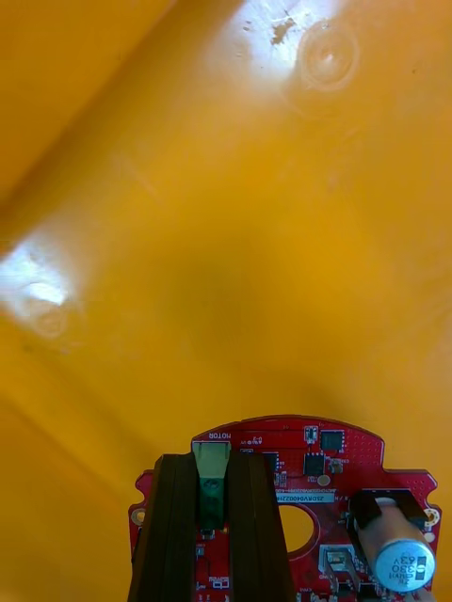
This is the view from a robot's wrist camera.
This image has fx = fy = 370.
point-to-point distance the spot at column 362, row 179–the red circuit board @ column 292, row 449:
3.9 inches
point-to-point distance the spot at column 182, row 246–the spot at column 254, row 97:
2.4 inches
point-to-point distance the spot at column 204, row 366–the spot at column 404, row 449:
4.1 inches
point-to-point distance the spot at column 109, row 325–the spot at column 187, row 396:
2.0 inches
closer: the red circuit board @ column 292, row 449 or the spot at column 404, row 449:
The red circuit board @ column 292, row 449
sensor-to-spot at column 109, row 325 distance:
6.7 inches
